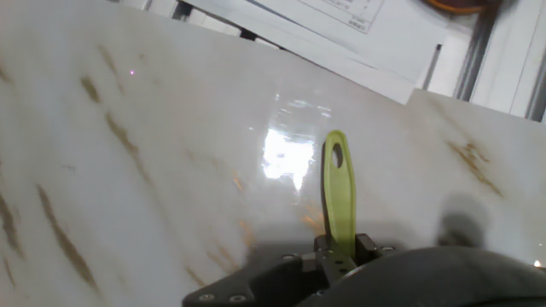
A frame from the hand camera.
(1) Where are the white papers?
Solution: At the table's far edge
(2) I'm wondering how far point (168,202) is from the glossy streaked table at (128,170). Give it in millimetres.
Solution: 31
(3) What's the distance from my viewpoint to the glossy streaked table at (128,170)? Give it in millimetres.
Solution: 232
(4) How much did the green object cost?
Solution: The photo can't show what the green object cost.
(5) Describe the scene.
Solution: A dark gripper at the bottom of the view is at one end of a yellow-green object with a hole near its other end. Below is a glossy, pale surface with brown streaks and a bright light reflection. White papers and metallic rails are visible along the top.
